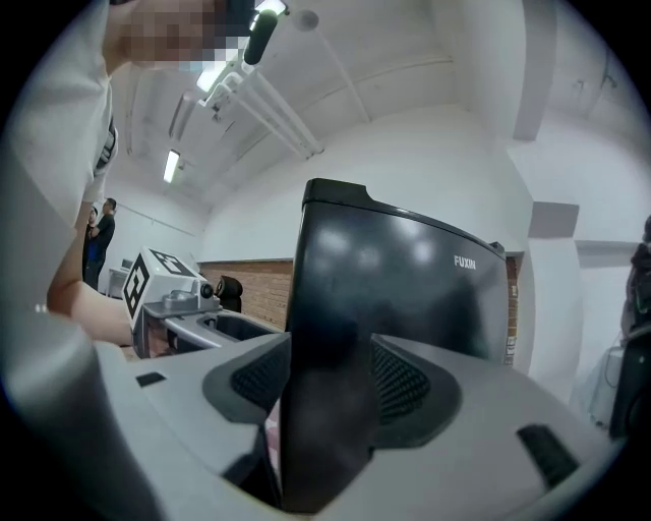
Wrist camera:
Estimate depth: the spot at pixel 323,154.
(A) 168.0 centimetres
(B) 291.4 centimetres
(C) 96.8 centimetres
(A) 168.0 centimetres
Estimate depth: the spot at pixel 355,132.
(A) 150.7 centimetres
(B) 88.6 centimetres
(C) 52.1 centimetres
(A) 150.7 centimetres
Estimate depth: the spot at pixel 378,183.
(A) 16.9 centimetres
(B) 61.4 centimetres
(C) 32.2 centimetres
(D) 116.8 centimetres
(D) 116.8 centimetres
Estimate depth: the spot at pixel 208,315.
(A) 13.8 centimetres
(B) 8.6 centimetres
(A) 13.8 centimetres
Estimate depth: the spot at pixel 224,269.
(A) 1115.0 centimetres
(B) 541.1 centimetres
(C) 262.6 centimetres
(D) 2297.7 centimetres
(C) 262.6 centimetres
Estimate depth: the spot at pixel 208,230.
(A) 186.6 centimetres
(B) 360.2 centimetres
(B) 360.2 centimetres
